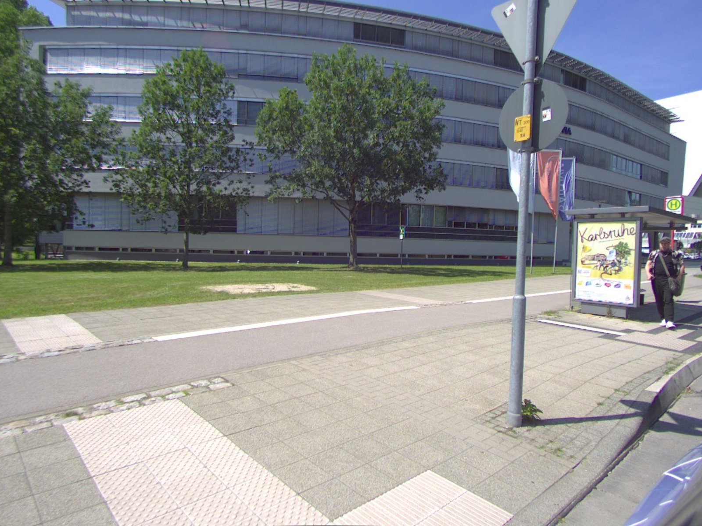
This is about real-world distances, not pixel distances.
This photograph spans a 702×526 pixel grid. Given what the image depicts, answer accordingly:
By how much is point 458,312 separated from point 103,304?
7.24m

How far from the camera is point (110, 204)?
30.7 meters

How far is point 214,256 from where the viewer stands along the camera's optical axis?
103 ft

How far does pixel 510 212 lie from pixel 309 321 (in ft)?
112

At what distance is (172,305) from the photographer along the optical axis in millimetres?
8655

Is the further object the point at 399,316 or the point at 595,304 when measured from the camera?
the point at 595,304

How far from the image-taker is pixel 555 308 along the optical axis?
10.5 metres

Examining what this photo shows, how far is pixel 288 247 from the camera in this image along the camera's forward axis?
32091mm

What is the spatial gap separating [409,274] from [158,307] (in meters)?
12.7

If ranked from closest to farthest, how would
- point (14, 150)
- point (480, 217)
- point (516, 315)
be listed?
point (516, 315), point (14, 150), point (480, 217)

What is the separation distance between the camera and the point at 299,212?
32.2m

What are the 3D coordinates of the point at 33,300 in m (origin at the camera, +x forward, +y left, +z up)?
(8.51, 6.44, -0.74)

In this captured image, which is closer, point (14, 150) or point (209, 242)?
point (14, 150)

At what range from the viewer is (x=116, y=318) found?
7.14m

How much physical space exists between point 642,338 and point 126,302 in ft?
31.3

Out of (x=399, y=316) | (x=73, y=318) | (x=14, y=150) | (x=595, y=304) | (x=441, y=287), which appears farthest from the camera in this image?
(x=14, y=150)

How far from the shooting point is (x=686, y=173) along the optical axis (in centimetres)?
6613

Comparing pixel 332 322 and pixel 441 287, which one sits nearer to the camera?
pixel 332 322

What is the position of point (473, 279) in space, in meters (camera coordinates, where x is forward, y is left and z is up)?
(18.13, -4.99, -0.65)

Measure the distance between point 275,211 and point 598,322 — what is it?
2561cm

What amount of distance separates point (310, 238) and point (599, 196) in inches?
1188

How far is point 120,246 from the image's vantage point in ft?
101

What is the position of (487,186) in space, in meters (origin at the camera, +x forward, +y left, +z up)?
(36.45, -11.17, 6.10)
